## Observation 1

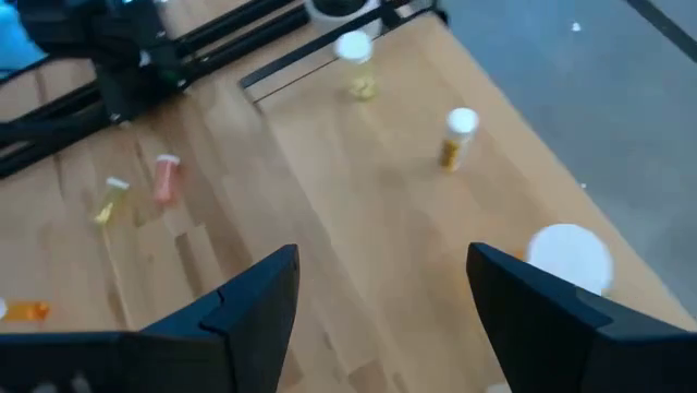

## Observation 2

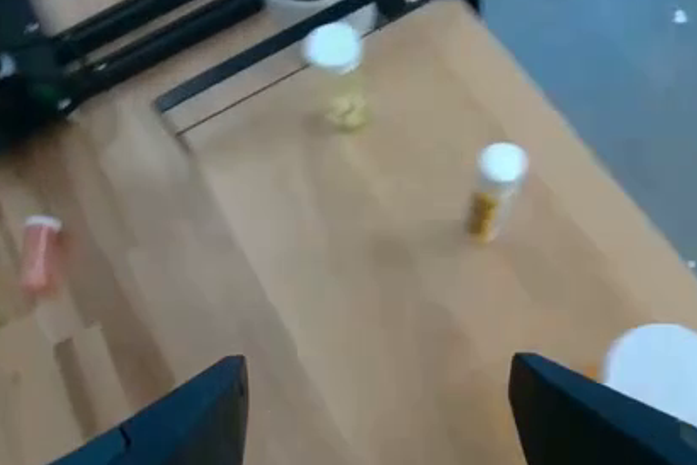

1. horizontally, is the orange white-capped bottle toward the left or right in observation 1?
Left
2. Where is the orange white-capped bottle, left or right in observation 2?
Left
